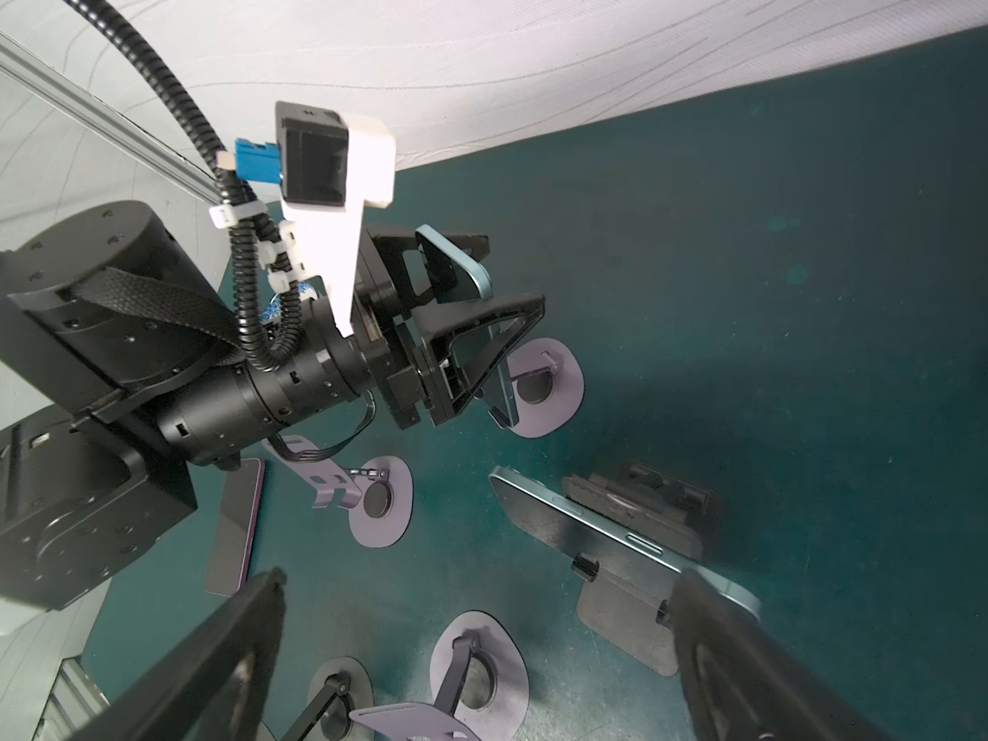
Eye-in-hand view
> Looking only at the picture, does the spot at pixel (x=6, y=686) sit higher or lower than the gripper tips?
lower
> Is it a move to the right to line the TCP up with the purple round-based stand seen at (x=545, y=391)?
yes
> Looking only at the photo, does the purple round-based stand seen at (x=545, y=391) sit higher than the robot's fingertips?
yes
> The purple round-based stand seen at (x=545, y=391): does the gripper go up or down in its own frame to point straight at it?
down
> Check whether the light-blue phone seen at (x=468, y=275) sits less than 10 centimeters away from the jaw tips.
no
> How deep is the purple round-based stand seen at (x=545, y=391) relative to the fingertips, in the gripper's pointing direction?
25.5 centimeters
